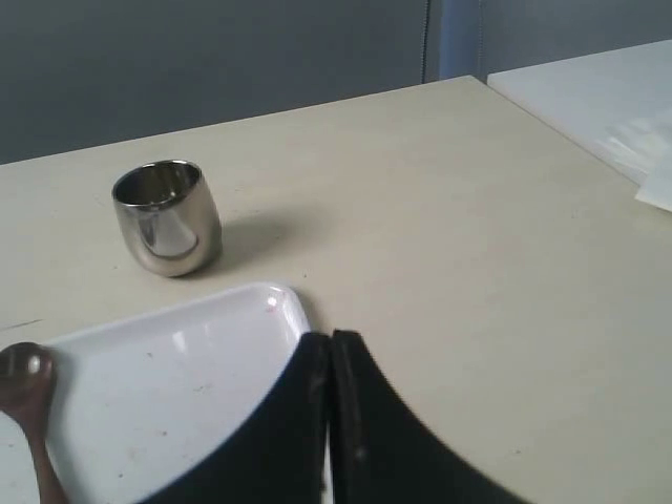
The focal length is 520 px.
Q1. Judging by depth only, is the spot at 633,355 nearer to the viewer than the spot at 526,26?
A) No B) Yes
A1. B) Yes

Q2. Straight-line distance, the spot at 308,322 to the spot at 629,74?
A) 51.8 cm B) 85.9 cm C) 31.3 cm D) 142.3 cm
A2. A) 51.8 cm

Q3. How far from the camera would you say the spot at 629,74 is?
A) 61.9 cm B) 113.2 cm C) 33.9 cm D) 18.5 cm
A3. A) 61.9 cm

